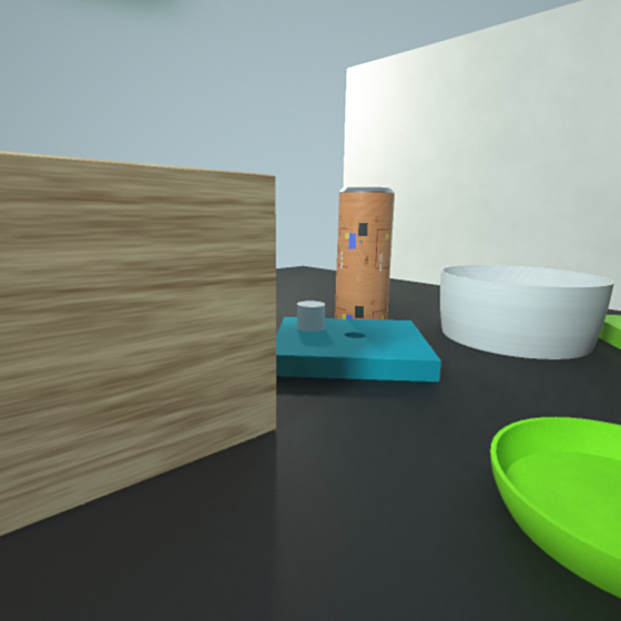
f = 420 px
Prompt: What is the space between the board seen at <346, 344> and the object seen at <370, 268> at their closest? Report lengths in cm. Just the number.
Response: 1.4

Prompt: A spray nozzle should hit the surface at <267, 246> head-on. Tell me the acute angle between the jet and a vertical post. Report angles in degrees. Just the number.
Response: 90

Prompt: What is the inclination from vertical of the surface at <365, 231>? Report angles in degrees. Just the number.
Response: 0

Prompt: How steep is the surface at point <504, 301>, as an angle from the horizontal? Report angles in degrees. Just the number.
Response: 88

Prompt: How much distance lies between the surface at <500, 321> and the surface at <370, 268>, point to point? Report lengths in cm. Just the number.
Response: 12.0

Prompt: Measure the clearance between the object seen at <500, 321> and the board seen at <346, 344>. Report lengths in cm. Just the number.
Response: 3.2

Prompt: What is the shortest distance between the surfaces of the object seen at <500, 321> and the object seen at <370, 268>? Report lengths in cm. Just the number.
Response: 4.8

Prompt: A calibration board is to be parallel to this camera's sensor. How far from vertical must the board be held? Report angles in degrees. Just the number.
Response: 13

